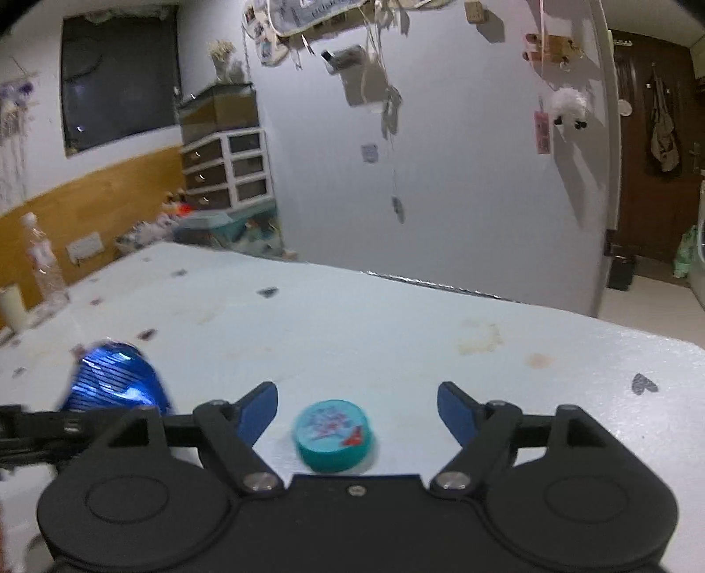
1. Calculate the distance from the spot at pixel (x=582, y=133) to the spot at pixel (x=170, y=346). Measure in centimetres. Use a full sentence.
The 3D distance between the spot at pixel (x=582, y=133) and the spot at pixel (x=170, y=346) comes to 88.2 centimetres.
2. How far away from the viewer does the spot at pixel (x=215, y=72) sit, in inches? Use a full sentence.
Looking through the camera, the spot at pixel (x=215, y=72) is about 37.8 inches away.
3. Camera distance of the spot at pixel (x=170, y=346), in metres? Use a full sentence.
Looking through the camera, the spot at pixel (x=170, y=346) is about 0.332 metres away.
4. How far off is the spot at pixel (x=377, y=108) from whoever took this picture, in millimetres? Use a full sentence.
The estimated depth of the spot at pixel (x=377, y=108) from the camera is 832 millimetres.
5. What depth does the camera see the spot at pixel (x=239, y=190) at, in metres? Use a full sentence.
The camera sees the spot at pixel (x=239, y=190) at a depth of 1.101 metres.
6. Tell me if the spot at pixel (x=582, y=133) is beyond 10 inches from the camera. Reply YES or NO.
YES
